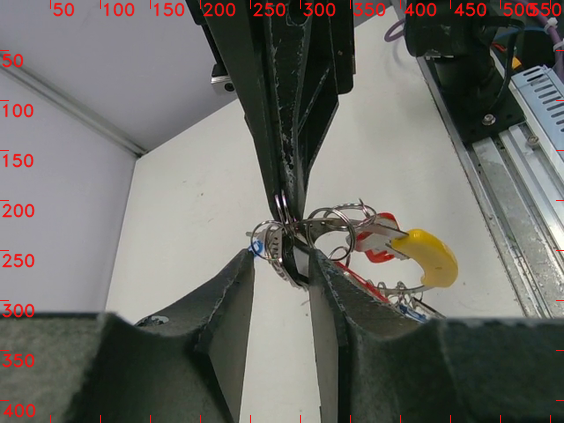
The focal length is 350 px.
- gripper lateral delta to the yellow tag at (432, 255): Right 7 centimetres.
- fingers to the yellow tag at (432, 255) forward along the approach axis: 1 centimetre.
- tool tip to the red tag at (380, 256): 6 centimetres.
